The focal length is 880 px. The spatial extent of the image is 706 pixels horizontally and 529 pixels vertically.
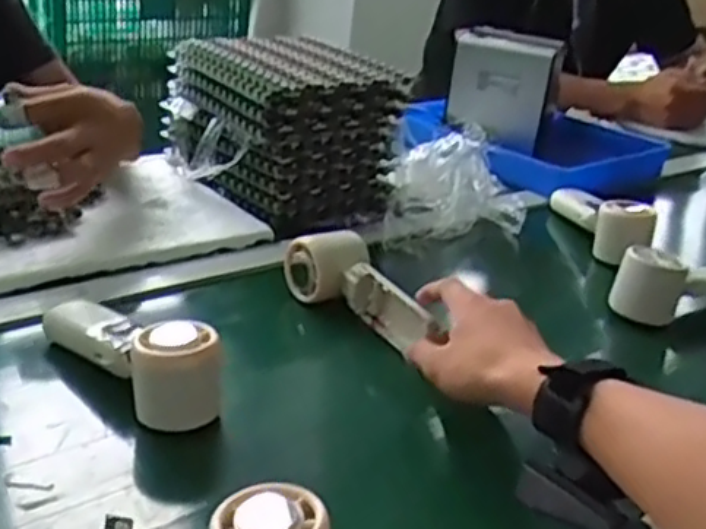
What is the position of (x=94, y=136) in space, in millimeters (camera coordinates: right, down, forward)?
(-231, -114, 781)

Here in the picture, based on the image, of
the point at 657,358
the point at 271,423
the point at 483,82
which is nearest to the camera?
the point at 271,423

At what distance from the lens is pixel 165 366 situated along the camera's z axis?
0.553 m

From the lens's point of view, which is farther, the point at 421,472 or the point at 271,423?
the point at 271,423

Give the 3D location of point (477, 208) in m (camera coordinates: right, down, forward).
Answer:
(0.138, -0.063, 0.976)

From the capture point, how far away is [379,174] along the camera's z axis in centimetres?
99.6

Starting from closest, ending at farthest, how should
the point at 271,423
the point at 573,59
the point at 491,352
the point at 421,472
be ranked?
1. the point at 491,352
2. the point at 421,472
3. the point at 271,423
4. the point at 573,59

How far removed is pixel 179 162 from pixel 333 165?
0.194 meters

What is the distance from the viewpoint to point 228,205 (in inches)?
36.06

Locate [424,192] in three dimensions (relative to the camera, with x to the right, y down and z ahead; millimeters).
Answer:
(81, -82, 992)

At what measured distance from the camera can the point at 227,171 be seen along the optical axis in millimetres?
921

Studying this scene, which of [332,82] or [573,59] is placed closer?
[332,82]

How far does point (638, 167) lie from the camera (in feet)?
3.904

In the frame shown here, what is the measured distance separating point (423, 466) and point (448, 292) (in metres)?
0.122

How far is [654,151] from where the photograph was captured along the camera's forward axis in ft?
3.833

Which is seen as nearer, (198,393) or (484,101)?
(198,393)

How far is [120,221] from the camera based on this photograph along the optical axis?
0.843m

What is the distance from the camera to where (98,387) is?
612 millimetres

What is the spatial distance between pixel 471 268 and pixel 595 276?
0.529 ft

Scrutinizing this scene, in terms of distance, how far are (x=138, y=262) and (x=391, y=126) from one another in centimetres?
32.8

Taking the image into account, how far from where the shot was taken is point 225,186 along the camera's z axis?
93.5 cm

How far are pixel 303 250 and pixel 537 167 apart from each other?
0.415 meters

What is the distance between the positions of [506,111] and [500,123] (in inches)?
0.74
